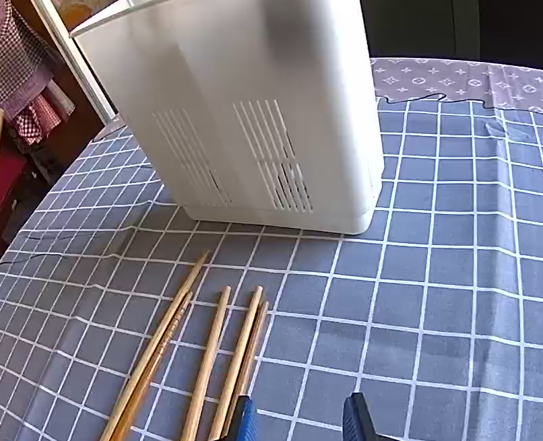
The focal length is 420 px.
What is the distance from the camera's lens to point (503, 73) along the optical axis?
33.7 centimetres

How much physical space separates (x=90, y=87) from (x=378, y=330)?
4.133ft

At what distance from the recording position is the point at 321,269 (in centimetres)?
23.3

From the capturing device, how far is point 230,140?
0.216m

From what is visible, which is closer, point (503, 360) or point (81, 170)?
point (503, 360)

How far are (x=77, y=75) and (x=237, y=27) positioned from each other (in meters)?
1.204

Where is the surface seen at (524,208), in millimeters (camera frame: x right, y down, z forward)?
(154, -15, 222)

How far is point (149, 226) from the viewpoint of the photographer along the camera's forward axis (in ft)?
1.021

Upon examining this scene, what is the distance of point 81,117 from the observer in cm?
127.6

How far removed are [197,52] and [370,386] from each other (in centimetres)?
17.3

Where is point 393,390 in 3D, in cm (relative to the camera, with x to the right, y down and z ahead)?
(5.6, 7.6, 17.2)

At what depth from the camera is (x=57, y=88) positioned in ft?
3.912

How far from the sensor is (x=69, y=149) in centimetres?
138.4

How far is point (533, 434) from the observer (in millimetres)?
135

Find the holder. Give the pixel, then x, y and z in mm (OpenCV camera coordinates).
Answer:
(244,102), at (-13, -57, 193)

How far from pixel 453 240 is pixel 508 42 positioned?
1.306 meters

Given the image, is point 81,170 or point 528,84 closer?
point 528,84

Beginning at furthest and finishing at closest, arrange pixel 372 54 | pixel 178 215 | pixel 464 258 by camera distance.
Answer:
pixel 372 54
pixel 178 215
pixel 464 258

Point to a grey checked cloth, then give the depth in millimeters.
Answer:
(534, 304), 178 millimeters
